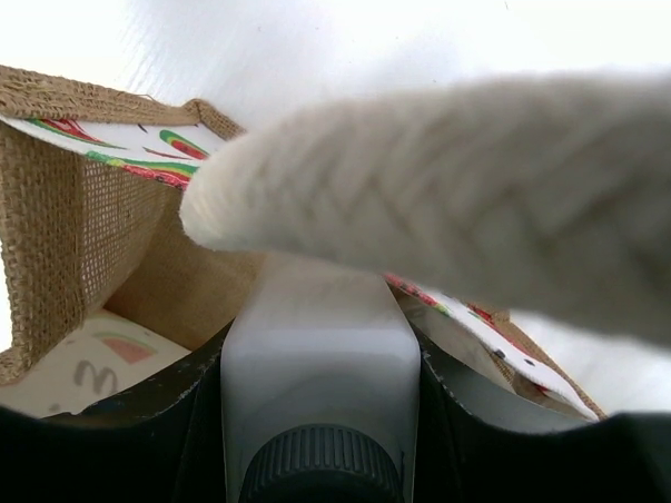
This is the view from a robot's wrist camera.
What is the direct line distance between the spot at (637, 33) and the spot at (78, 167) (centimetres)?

27.3 cm

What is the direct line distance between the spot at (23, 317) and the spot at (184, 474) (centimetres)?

6.1 cm

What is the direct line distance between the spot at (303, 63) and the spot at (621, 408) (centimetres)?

29.2 cm

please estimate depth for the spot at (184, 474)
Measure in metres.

0.069 m

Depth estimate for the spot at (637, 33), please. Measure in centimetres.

23.2 cm

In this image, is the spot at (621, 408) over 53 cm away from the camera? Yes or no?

No

